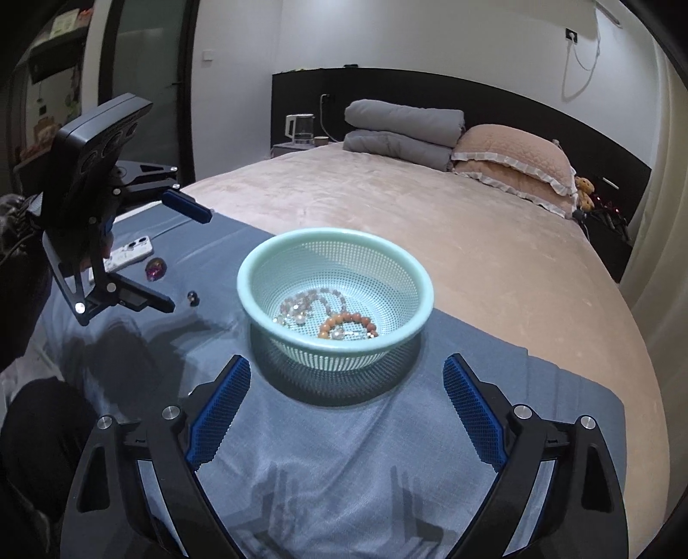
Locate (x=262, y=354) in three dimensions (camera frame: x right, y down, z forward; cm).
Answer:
(-8.8, 7.4, 27.4)

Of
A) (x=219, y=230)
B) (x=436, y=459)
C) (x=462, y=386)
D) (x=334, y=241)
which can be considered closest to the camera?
(x=462, y=386)

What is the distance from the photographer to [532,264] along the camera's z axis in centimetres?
47.8

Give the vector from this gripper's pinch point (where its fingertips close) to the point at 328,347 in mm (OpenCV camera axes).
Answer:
(-12, 9, 66)

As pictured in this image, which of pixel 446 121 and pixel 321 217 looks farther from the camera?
pixel 446 121

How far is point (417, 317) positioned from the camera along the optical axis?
231mm

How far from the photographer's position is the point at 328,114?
1.656 metres

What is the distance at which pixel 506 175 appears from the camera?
101.1 cm

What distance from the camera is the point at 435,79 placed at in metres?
1.167

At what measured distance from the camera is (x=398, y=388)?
0.829 feet

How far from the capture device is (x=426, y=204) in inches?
26.83

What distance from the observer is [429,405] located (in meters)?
0.236

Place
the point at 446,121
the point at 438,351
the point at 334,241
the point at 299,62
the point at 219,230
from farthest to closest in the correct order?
1. the point at 299,62
2. the point at 446,121
3. the point at 219,230
4. the point at 334,241
5. the point at 438,351

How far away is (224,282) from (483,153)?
4.098 feet

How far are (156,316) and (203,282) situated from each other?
9.1 centimetres

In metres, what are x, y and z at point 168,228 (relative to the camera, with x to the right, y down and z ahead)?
(-0.393, -0.130, 0.491)

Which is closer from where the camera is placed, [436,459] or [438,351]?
[436,459]

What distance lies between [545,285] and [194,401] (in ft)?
1.880

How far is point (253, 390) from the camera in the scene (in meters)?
0.239

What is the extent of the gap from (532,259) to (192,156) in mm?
2007

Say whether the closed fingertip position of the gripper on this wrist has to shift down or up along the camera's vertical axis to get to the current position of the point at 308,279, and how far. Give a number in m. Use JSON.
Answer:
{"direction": "up", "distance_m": 0.046}

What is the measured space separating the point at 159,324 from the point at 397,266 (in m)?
0.322

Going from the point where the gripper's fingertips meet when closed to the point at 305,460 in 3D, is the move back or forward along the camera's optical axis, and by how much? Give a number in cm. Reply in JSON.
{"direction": "forward", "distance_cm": 6.0}

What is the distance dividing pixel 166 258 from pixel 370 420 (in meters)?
0.434

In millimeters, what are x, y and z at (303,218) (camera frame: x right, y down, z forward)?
(-83, -142, 537)

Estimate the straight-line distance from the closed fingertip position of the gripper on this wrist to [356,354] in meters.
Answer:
0.072
